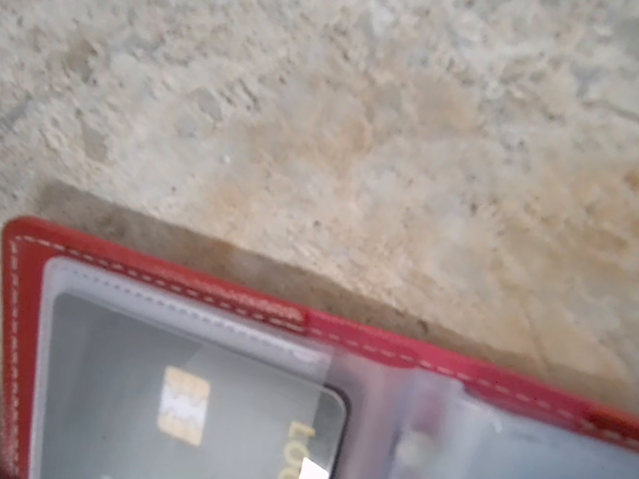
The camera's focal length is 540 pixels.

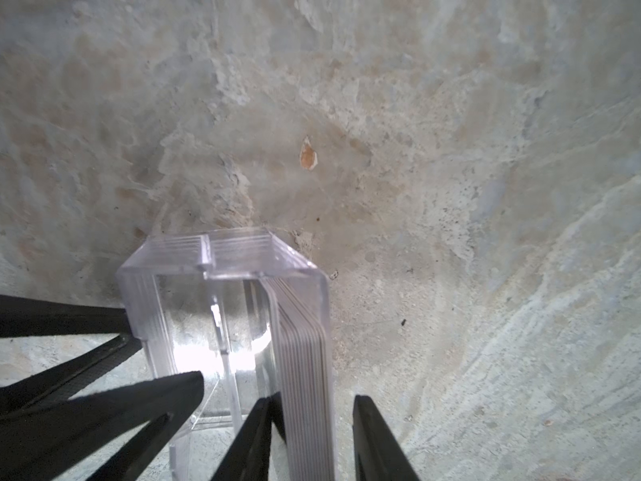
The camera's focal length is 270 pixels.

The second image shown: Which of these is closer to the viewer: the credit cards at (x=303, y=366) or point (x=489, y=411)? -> the credit cards at (x=303, y=366)
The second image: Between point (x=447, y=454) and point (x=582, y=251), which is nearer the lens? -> point (x=582, y=251)
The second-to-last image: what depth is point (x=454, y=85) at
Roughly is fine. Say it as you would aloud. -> eighty-two millimetres
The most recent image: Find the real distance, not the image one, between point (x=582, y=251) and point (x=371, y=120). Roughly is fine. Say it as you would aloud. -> one hundred twenty-five millimetres
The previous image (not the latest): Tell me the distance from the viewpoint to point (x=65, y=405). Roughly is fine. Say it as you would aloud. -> one hundred one millimetres
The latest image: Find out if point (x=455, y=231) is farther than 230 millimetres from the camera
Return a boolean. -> false
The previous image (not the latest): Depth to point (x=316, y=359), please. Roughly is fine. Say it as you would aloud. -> eighty-six millimetres
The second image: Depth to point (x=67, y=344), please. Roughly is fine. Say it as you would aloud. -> one hundred thirty-seven millimetres
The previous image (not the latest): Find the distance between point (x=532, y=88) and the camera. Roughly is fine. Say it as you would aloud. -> seventy-nine millimetres
